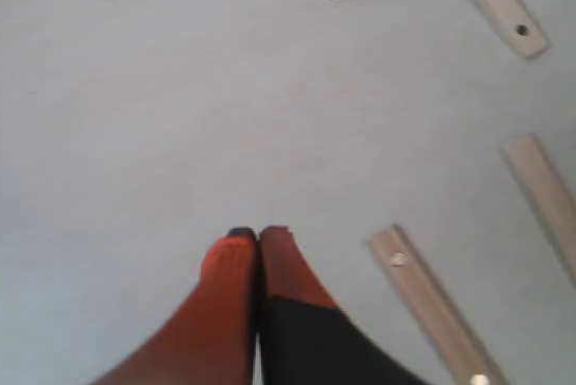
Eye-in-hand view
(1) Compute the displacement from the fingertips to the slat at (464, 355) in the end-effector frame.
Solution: right: 113 millimeters, down: 144 millimeters, forward: 122 millimeters
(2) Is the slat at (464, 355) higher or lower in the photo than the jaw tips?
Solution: lower
